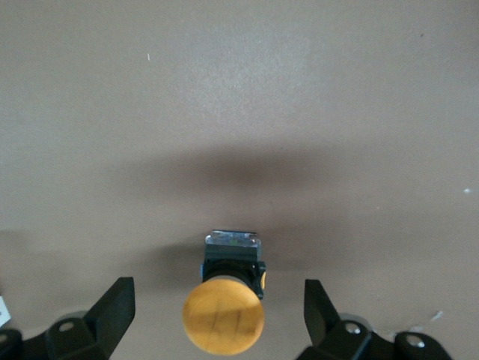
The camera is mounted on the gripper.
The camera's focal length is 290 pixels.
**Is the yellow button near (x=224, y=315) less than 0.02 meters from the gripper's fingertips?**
No.

